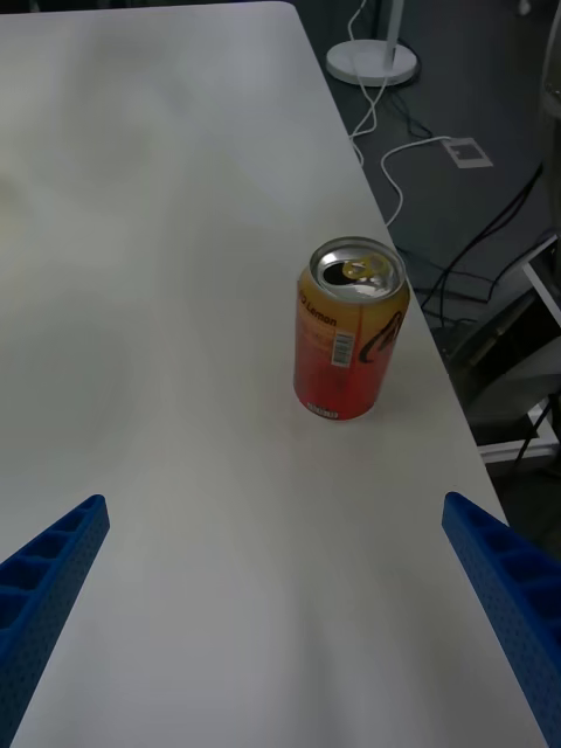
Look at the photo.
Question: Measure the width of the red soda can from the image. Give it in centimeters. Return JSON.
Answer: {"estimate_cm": 6.0}

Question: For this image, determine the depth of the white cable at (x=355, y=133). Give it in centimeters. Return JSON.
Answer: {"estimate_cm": 199.5}

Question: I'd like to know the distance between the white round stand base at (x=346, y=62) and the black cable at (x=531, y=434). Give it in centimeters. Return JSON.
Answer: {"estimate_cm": 226.6}

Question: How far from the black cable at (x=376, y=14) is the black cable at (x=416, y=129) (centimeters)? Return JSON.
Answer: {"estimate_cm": 104.1}

